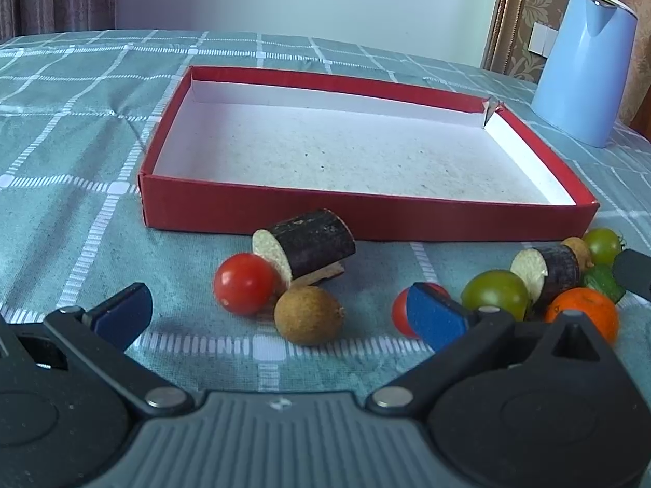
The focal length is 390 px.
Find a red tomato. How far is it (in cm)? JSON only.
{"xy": [246, 279], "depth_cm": 15.7}
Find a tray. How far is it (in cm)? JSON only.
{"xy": [249, 148], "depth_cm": 28.3}
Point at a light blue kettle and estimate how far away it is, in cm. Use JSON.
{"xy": [577, 97], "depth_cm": 43.8}
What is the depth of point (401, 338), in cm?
16.1
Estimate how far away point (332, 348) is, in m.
0.15
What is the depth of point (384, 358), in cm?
15.1
